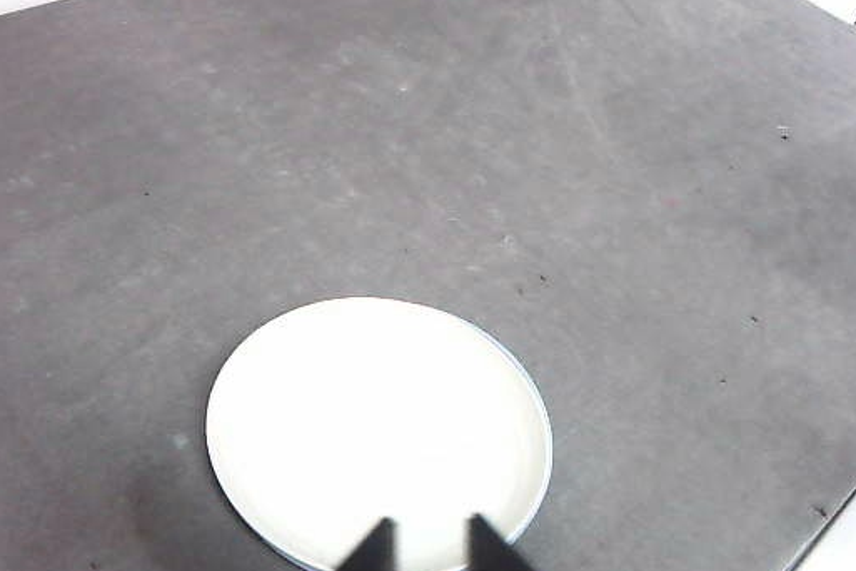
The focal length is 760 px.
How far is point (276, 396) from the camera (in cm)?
48.1
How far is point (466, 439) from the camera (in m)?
0.476
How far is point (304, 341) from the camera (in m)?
0.505
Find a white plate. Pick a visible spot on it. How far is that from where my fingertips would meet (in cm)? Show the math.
Where the fingertips would meet: pixel (439, 538), depth ≈ 12.3 cm
White plate: pixel (362, 409), depth ≈ 48.7 cm
Ahead = object depth - fingertip depth = 48.7 - 12.3 = 36.4 cm
Right of the fingertips ≈ -4.6 cm
Down from the fingertips ≈ 0.5 cm
Distance = √(ahead² + right² + down²) = √(36.4² + (-4.6)² + 0.5²) = 36.7 cm
